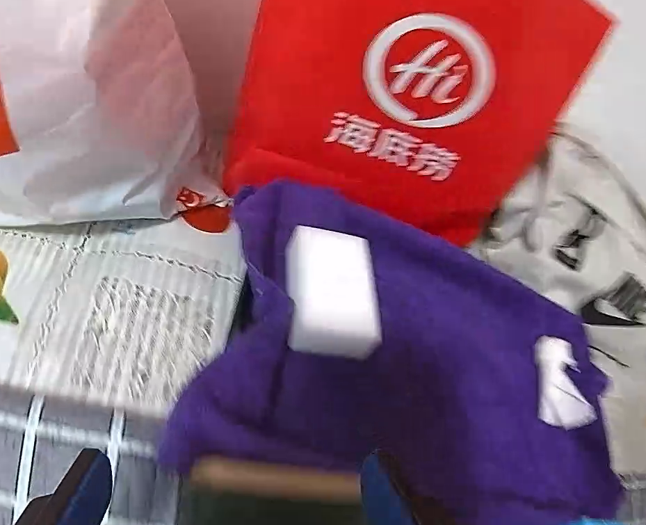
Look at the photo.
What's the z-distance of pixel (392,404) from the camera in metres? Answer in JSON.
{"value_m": 0.26}
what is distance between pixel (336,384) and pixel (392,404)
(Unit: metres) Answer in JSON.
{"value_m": 0.04}
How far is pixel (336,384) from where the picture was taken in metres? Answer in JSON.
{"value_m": 0.25}
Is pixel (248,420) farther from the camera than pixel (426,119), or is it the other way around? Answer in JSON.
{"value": "pixel (426,119)"}
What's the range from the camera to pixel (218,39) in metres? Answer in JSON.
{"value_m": 0.31}
